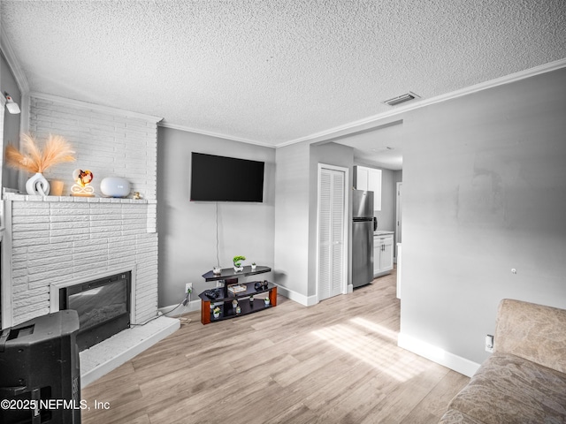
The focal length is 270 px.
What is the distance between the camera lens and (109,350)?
2.43 metres

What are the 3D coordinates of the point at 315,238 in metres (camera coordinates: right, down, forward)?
(0.49, 0.39, 4.00)

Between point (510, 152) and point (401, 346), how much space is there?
2033mm

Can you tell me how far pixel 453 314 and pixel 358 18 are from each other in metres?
2.44

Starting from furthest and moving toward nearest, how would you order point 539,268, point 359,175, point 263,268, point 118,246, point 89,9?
point 359,175 → point 263,268 → point 118,246 → point 539,268 → point 89,9

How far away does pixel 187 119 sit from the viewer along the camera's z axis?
321 centimetres

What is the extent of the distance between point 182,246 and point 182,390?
1.85 m

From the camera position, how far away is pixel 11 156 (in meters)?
2.08

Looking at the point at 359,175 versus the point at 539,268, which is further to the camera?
the point at 359,175

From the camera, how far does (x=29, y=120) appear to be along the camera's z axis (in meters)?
2.44

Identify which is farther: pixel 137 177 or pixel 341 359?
pixel 137 177

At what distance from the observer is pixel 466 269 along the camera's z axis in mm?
2291

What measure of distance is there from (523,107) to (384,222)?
498 cm

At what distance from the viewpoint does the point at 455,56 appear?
1804 mm

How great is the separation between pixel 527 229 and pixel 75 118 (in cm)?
411

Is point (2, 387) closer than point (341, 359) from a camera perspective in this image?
Yes

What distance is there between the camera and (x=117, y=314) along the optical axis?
2758 mm

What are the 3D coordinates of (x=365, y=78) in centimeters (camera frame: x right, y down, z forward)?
(67, -108, 214)

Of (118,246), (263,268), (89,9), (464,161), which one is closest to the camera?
(89,9)

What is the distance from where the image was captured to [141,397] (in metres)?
1.97

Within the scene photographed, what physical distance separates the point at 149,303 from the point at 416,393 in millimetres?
2804

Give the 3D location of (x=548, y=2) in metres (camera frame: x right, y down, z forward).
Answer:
(1.33, -1.05, 1.33)

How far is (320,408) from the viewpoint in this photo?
6.17 ft
